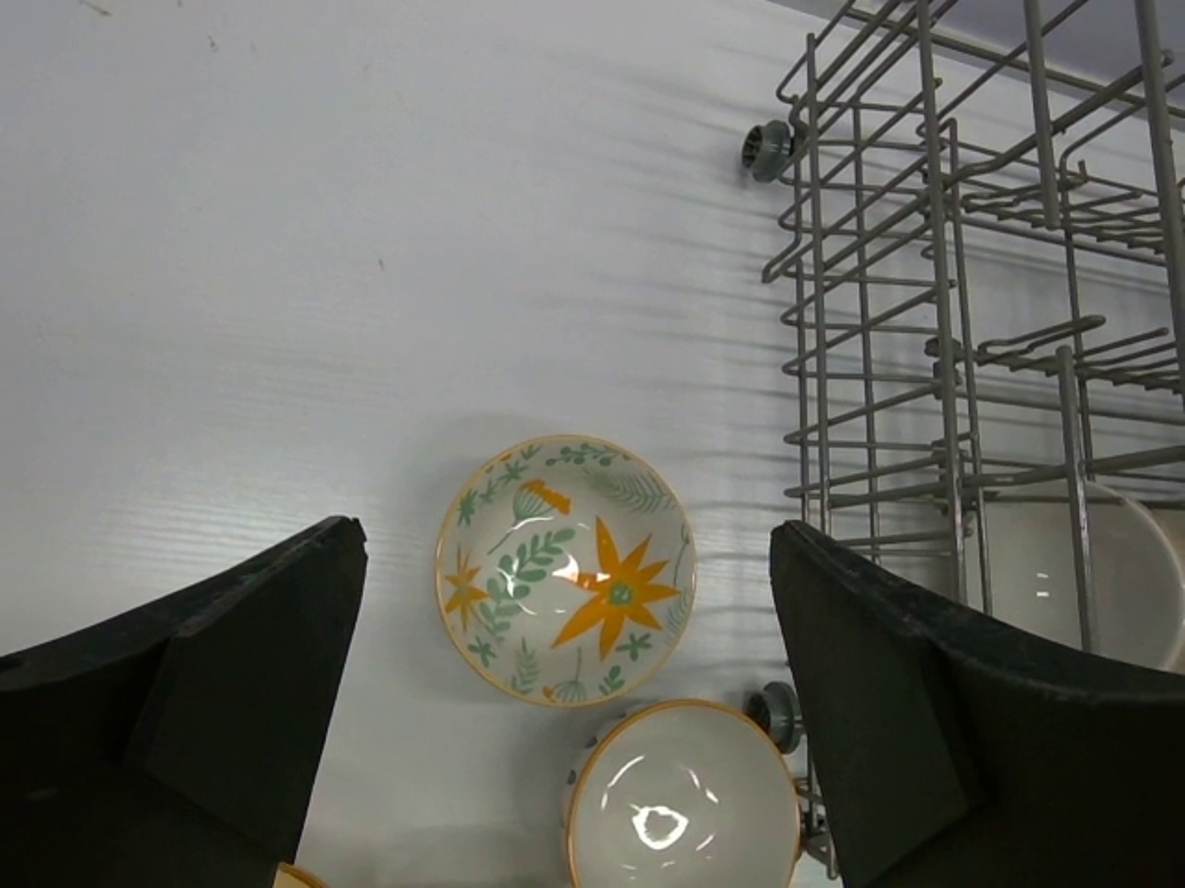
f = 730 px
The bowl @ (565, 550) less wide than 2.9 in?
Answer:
No
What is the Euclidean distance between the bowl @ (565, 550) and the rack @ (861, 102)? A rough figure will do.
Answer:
Around 37 cm
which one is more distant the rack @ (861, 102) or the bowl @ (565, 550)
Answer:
The rack
